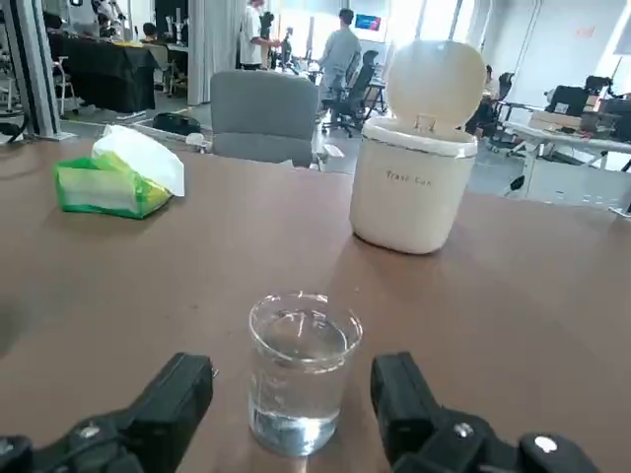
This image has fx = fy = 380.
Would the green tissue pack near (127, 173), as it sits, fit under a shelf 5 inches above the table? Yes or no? Yes.
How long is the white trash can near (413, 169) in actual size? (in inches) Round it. Around 9 inches.
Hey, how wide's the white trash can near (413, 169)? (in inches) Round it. Around 5 inches.
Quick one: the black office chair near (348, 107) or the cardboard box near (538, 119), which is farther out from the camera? The black office chair.
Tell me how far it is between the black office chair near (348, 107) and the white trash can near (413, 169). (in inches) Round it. Around 195 inches.
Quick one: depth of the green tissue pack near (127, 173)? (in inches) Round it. Around 17 inches.
